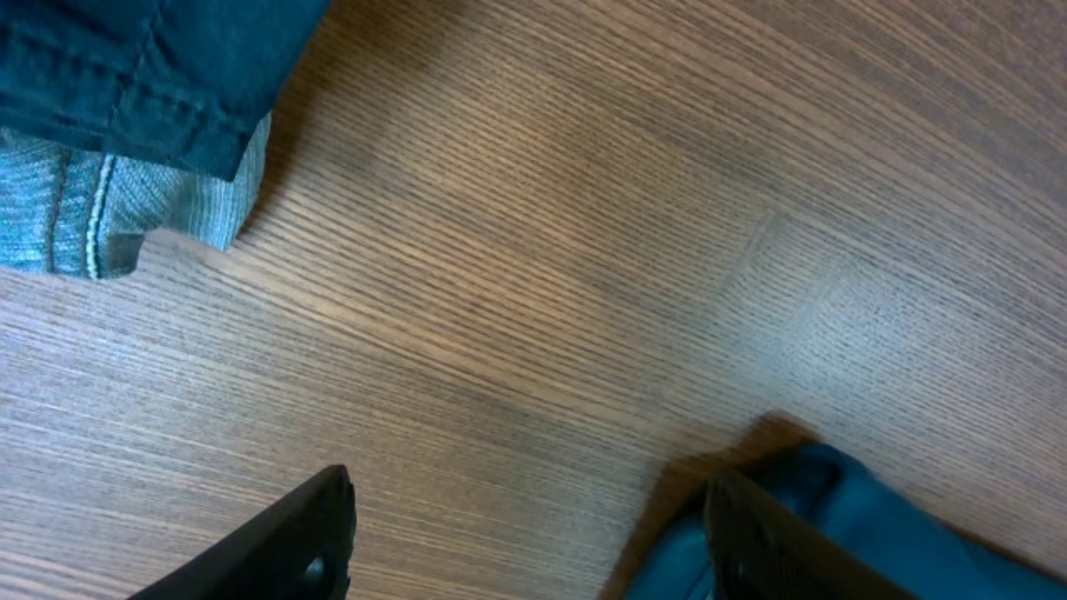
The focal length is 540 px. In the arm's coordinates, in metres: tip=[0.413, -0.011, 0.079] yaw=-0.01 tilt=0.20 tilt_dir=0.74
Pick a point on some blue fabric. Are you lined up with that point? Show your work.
Blue fabric: pixel (824, 485)
Spot straight below the gripper: (492, 317)
Gap right in the picture ≈ 0.129 m
Gap up in the picture ≈ -0.073 m
Picture right, in the arm's axes = (cos(yaw), sin(yaw)) = (cos(-0.01), sin(-0.01)) = (1.000, -0.010)
Picture up, in the arm's axes = (-sin(yaw), cos(yaw)) = (0.010, 1.000)
Move = gap right · picture right + gap up · picture up = 0.129 · (1.000, -0.010) + (-0.073) · (0.010, 1.000) = (0.128, -0.074) m
Goal = tip + move = (0.413, -0.011) + (0.128, -0.074) = (0.541, -0.085) m
Length of the move = √(0.128² + (-0.074)²) = 0.148 m
Lined up (within 0.02 m)? 0.148 ≥ 0.02, so no
